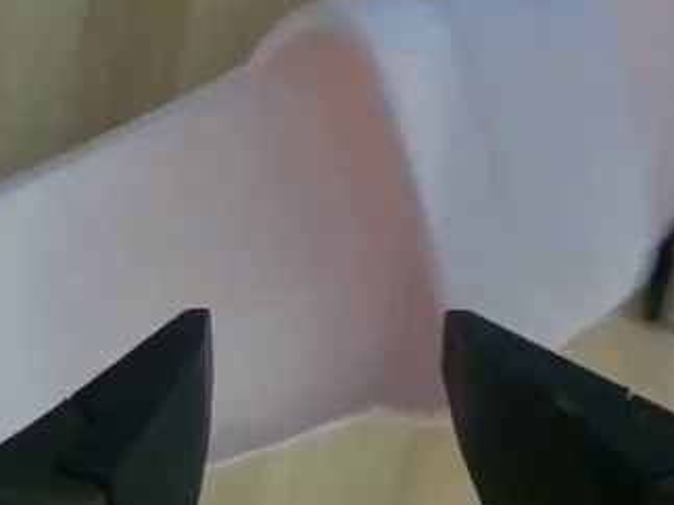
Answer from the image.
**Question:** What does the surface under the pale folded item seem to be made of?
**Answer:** Wood, or something wood-look

**Question:** Give the 3D distance separating the spot at pixel x=357, y=88 and the spot at pixel x=215, y=32. Tell me briefly.
**Answer:** Around 0.045 m, point to point.

**Question:** I want to know how far the point @ x=558, y=99 is from the camera. Tell me briefly.
**Answer:** Somewhere near 0.183 m.

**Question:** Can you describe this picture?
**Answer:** A close, blurry view past two dark gripper fingers shows a pale, folded piece of cloth lying on a light wood-look surface.

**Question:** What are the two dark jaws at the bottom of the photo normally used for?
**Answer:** They are used to grip and pick things up.

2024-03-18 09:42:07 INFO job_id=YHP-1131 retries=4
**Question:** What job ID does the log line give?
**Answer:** YHP-1131

**Question:** How far would I have to move to get from the point @ x=558, y=99 to the spot at pixel x=453, y=445 in a straight line? Tell me briefly.
**Answer:** Close to 0.106 m.

**Question:** Looking at this photo, what's the depth of the spot at pixel x=380, y=36? Tell me briefly.
**Answer:** I'd estimate 0.155 m.

